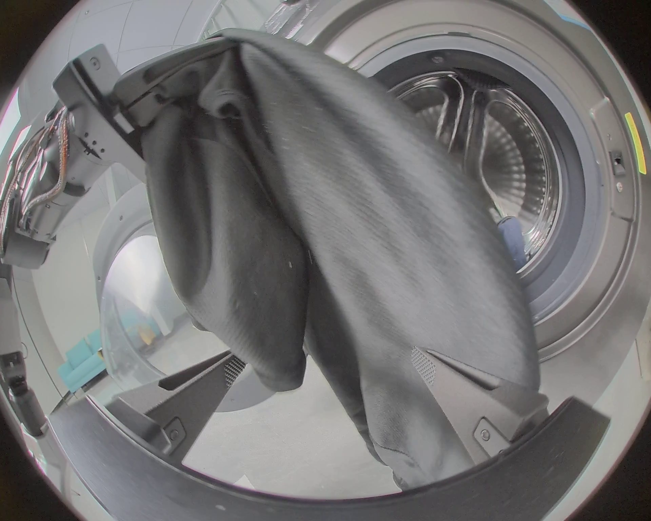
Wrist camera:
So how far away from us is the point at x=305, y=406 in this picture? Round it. 18 in
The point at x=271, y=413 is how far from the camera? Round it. 18 in
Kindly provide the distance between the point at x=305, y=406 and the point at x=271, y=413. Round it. 5 in
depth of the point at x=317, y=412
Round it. 16 in
